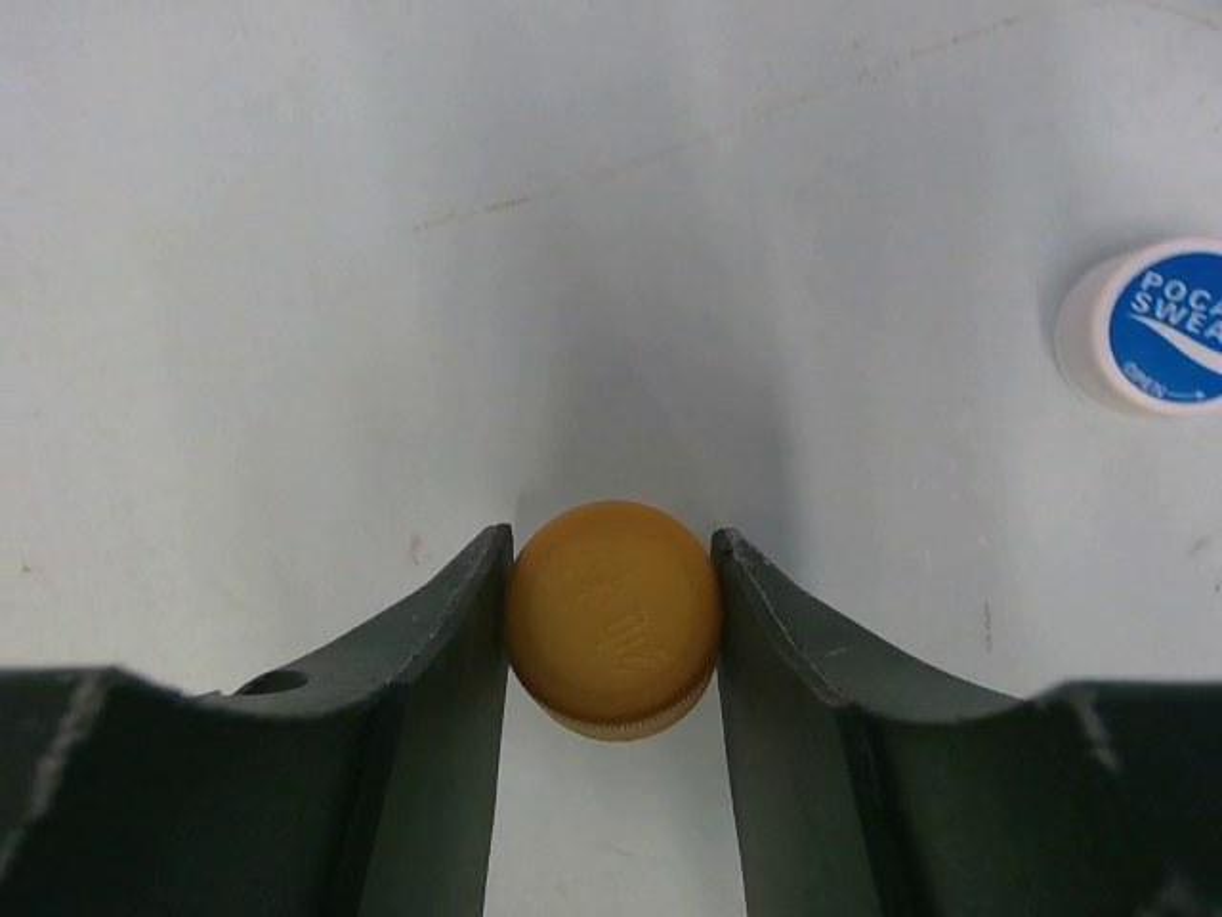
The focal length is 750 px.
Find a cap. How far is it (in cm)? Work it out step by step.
Location: (613, 610)
Edge pixels: (611, 503), (611, 740)
Apparent span = 740 − 503 = 237 px
Actual span ≈ 4.0 cm
Depth = focal length × actual span ÷ apparent span = 750 × 4.0 ÷ 237 = 12.7 cm
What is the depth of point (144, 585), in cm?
18.0
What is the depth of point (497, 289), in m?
0.159
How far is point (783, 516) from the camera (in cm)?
15.0
